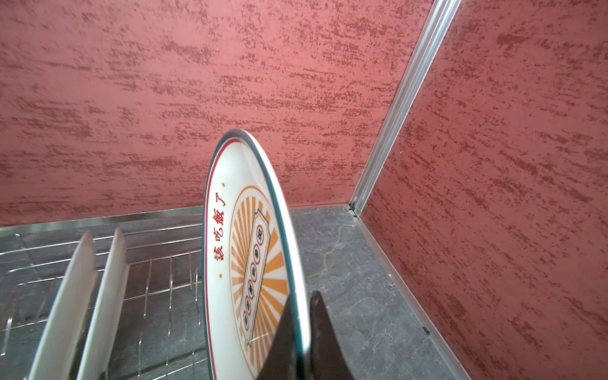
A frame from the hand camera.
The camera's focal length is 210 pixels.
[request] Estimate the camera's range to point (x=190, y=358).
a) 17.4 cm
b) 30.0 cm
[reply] b
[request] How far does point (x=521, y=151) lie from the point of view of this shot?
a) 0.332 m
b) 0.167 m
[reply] a
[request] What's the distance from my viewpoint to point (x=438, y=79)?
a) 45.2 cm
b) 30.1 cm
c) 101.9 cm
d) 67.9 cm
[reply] a
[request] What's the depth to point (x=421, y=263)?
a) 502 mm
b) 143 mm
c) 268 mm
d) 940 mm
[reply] a
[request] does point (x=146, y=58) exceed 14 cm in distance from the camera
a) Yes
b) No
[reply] a
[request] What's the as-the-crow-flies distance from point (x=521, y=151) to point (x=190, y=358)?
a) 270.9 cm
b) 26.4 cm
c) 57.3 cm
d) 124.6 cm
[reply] c
